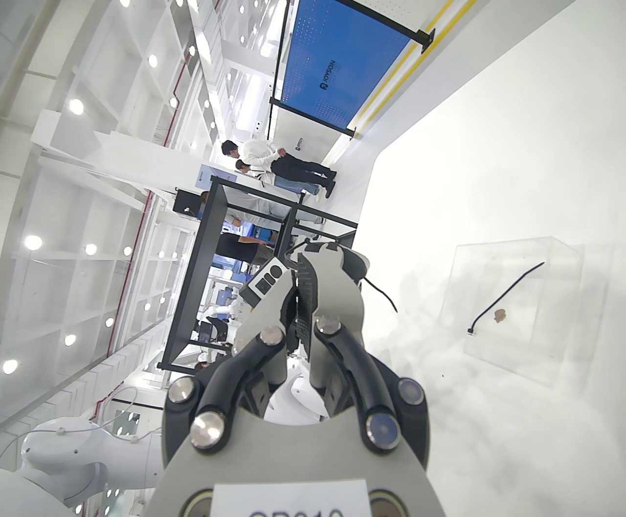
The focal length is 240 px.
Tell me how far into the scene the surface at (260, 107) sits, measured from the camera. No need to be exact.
Approximately 192 inches.
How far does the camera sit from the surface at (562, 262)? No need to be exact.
Roughly 7 inches.
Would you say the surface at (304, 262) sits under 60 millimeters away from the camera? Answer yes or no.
no
